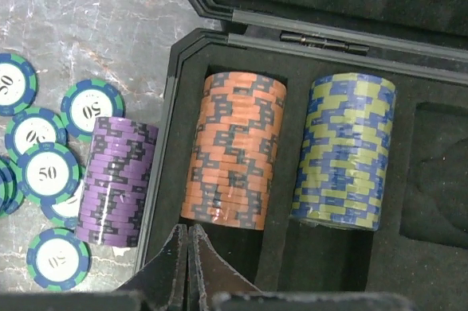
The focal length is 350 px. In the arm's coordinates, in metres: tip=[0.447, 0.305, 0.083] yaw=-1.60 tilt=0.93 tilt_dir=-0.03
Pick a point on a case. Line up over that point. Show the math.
Case: at (446, 254)
Where the gripper would land: (189, 223)
Offset right in the image ≈ 0.121 m
Offset up in the image ≈ -0.011 m
Image right, in the arm's axes = (cos(yaw), sin(yaw)) = (cos(-1.60), sin(-1.60)) = (-0.029, -1.000)
Image up, in the arm's axes = (-sin(yaw), cos(yaw)) = (1.000, -0.029)
Move = offset right * image right + offset up * image up = 0.121 * (-0.029, -1.000) + (-0.011) * (1.000, -0.029) = (-0.015, -0.121) m
Target = tip + move = (0.447, 0.305) + (-0.015, -0.121) = (0.432, 0.184) m
Distance to move = sqrt((-0.015)^2 + (-0.121)^2) = 0.122 m
Lined up before the move (within 0.02 m)? 0.122 >= 0.02, so no
